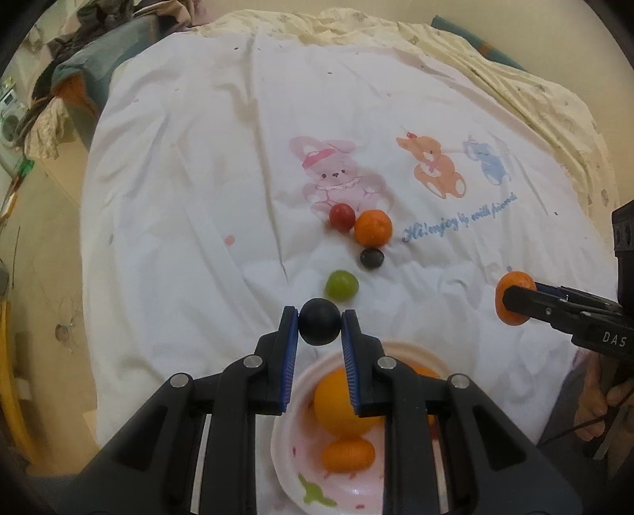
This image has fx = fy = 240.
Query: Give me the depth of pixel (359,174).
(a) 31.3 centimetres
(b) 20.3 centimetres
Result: (a) 31.3 centimetres
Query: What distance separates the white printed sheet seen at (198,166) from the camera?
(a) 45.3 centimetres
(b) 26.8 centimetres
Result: (b) 26.8 centimetres
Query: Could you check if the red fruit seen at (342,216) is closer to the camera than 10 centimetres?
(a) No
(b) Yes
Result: (a) No
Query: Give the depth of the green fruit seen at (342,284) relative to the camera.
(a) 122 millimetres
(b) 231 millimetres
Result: (b) 231 millimetres
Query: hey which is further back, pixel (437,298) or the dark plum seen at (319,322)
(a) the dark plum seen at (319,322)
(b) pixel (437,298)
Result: (b) pixel (437,298)
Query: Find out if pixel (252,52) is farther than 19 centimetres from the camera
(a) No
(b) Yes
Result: (b) Yes
